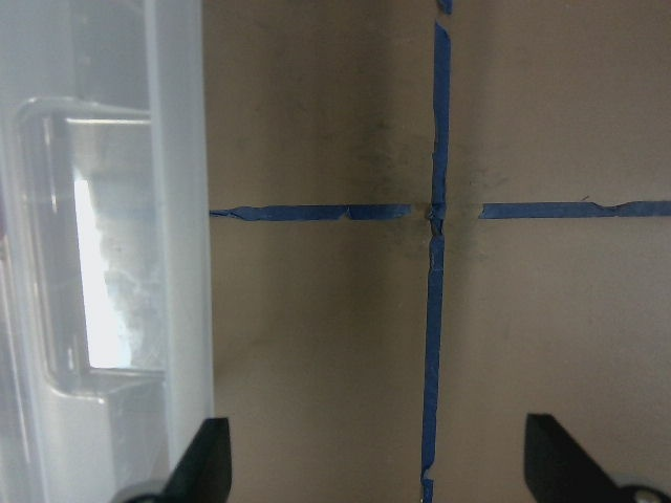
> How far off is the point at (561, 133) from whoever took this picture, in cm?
Approx. 30.7 cm
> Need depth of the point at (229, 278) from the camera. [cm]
Approx. 33.1 cm
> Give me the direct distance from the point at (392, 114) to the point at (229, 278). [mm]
Approx. 153 mm
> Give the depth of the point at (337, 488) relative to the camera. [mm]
Approx. 371 mm
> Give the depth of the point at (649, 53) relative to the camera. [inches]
Approx. 11.6 in
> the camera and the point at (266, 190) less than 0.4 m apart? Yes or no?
Yes
